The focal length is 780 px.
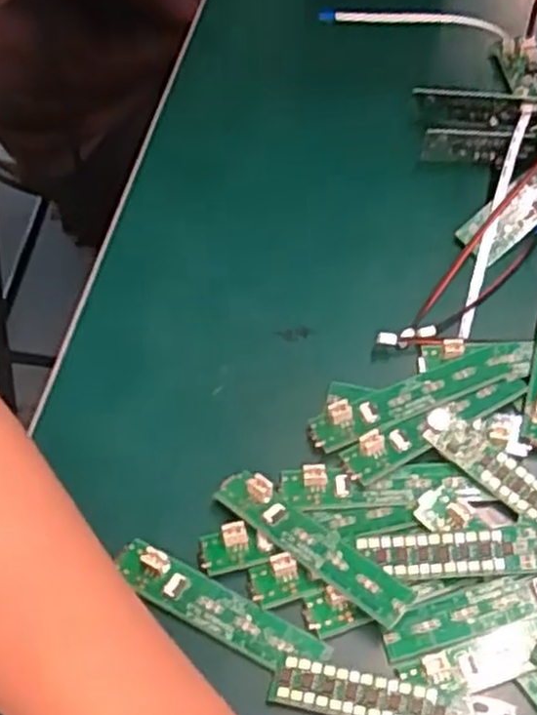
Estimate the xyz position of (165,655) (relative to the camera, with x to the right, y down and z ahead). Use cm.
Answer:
(-3.0, 8.8, 22.2)

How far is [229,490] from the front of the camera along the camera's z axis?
0.957 ft

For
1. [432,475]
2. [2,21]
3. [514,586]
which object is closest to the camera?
[514,586]

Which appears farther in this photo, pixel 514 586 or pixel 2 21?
pixel 2 21

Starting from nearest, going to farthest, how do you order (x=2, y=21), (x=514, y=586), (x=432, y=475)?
1. (x=514, y=586)
2. (x=432, y=475)
3. (x=2, y=21)

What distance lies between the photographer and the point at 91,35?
2.064 ft

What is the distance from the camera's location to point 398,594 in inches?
10.23

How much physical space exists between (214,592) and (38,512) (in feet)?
0.219

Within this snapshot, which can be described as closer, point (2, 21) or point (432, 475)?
point (432, 475)

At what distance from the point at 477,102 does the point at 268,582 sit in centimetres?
24.1

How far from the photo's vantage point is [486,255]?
350mm

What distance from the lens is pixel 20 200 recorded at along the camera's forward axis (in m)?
0.939

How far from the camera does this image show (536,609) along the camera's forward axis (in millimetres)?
258

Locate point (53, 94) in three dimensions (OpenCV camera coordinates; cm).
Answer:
(-15.6, -19.0, 64.5)

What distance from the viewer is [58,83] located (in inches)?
25.25

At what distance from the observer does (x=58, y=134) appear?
0.655 metres

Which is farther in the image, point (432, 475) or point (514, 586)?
point (432, 475)

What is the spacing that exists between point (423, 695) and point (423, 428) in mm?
102

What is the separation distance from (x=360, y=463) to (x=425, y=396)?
0.131 feet

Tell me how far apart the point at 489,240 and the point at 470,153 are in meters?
0.049

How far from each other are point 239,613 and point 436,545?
0.075m

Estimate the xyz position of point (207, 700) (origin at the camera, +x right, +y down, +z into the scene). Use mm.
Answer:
(-17, 98, 212)

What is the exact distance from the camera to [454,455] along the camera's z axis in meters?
0.293
